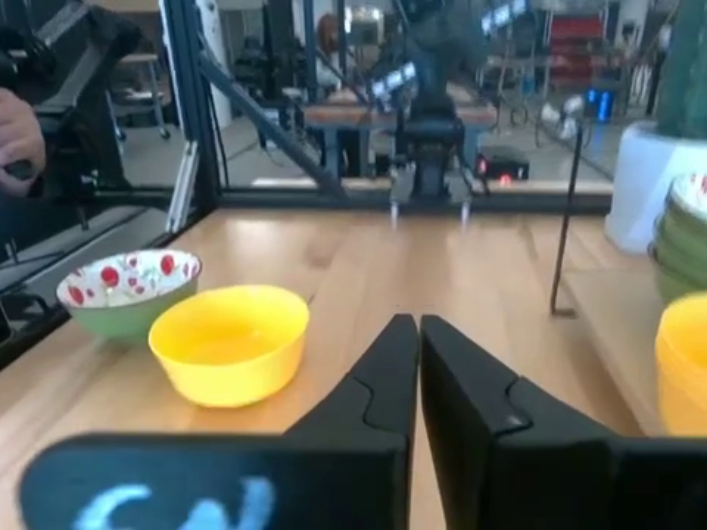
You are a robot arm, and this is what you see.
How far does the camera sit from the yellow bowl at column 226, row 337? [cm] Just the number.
41.4
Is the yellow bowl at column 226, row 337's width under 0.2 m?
yes
